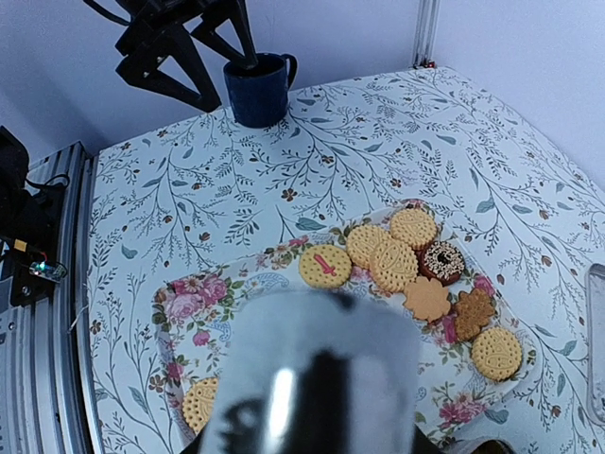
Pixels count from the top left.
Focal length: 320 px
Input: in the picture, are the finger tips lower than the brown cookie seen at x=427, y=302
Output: Yes.
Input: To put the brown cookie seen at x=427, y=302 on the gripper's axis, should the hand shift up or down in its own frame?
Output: Down.
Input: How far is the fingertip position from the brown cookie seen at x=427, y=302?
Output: ~192 millimeters.
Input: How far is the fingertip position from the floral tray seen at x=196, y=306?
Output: ~208 millimeters.
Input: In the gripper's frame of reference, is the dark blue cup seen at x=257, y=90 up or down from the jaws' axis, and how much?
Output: Up: 79 millimeters.
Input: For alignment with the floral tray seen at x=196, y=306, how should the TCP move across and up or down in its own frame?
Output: Left: 98 millimeters; down: 97 millimeters.
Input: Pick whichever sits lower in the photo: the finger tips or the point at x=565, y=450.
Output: The point at x=565, y=450.
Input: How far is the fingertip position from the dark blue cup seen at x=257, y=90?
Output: ~382 millimeters.
